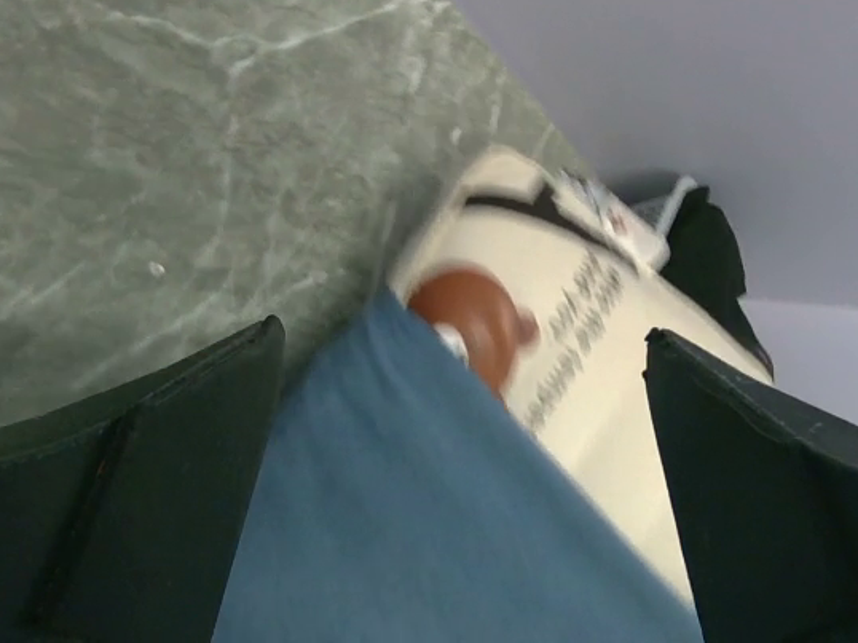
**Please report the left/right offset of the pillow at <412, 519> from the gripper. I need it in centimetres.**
Left by 3.0 cm

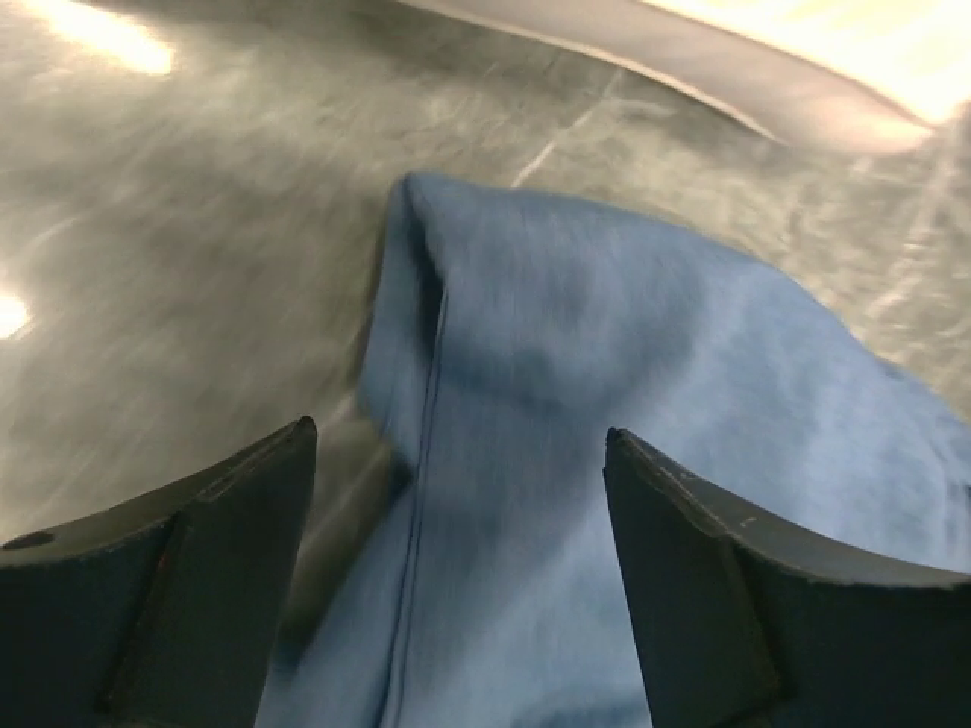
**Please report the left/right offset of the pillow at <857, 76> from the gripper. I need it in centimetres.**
Right by 9.2 cm

